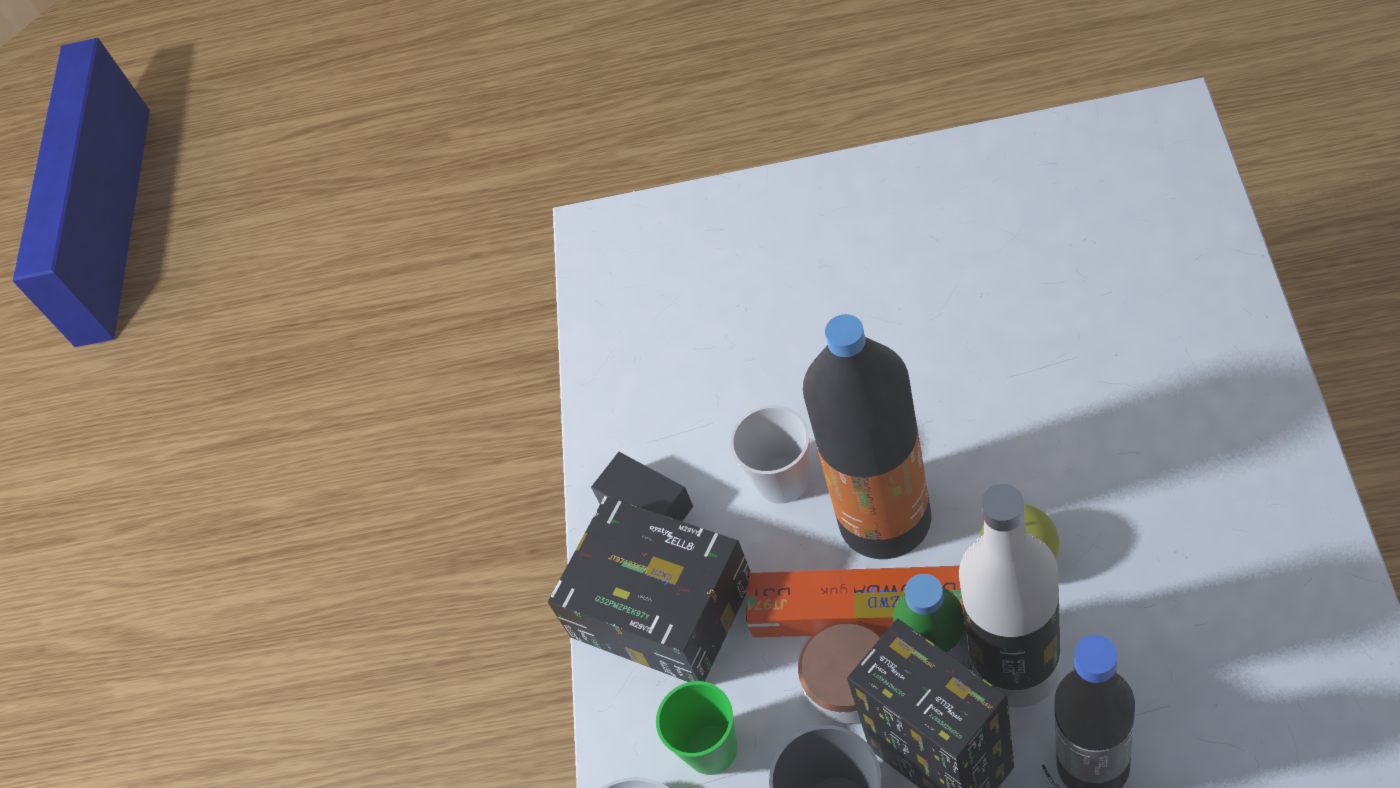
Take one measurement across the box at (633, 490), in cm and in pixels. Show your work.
Physical span ~ 9.1 cm
Opposite edges: (601, 473), (684, 518)
Apparent span = sqrt((684 - 601)**2 + (518 - 473)**2) = 94 px
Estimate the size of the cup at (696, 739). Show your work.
Physical span ~ 7.6 cm
Opposite edges: (689, 682), (701, 773)
Apparent span = sqrt((701 - 689)**2 + (773 - 682)**2) = 92 px
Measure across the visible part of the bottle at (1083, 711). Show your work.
Physical span ~ 5.8 cm
Opposite edges: (1055, 711), (1134, 711)
Apparent span = 1134 - 1055 = 79 px
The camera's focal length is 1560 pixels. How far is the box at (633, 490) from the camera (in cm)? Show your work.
Distance = focal length * physical span / apparent span = 1560 * 9.1 / 94 = 151.0 cm
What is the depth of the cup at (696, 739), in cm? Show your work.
Distance = focal length * physical span / apparent span = 1560 * 7.6 / 92 = 128.9 cm
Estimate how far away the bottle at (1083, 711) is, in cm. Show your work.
Distance = focal length * physical span / apparent span = 1560 * 5.8 / 79 = 114.5 cm
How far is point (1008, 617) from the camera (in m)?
1.196
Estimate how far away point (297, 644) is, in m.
2.310
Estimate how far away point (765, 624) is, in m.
1.407
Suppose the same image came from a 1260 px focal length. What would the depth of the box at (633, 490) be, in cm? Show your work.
Distance = focal length * physical span / apparent span = 1260 * 9.1 / 94 = 122.0 cm
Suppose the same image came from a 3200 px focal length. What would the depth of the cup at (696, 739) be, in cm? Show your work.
Distance = focal length * physical span / apparent span = 3200 * 7.6 / 92 = 264.3 cm
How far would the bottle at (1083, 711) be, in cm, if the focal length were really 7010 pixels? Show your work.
Distance = focal length * physical span / apparent span = 7010 * 5.8 / 79 = 514.7 cm
